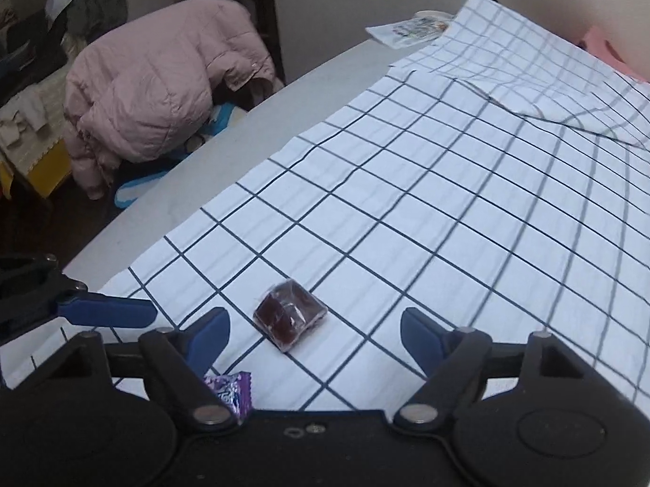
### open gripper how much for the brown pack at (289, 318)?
3.5 centimetres

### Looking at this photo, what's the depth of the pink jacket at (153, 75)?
65.7 centimetres

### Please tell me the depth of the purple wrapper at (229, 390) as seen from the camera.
18.0 centimetres

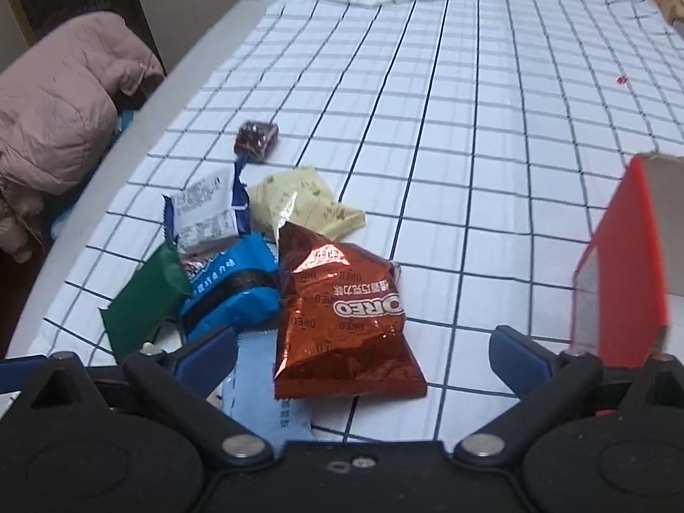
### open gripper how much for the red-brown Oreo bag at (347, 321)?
6.3 centimetres

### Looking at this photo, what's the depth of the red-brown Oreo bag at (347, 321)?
19.4 centimetres

